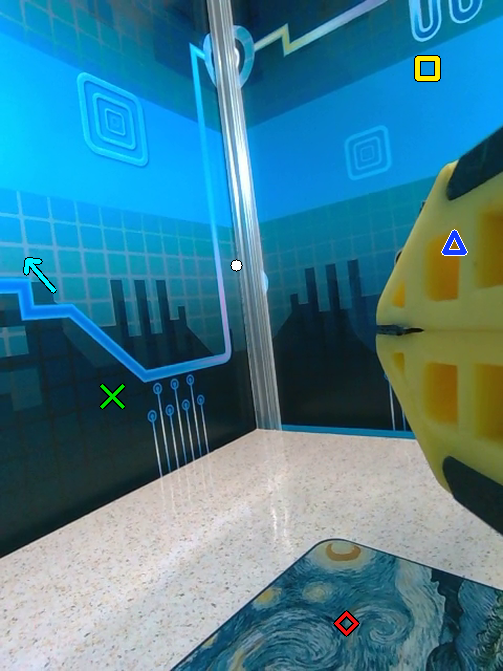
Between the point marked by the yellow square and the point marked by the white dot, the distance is 45.7 cm.
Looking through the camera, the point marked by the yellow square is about 62.7 cm away.
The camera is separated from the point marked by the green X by 57.5 cm.
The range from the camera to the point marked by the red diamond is 17.8 cm.
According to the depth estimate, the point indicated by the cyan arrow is 49.3 cm from the camera.
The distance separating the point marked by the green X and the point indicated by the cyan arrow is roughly 21.0 cm.
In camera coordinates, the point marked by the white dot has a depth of 83.4 cm.
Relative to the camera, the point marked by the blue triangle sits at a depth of 6.9 cm.
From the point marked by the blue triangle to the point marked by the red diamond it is 18.0 cm.
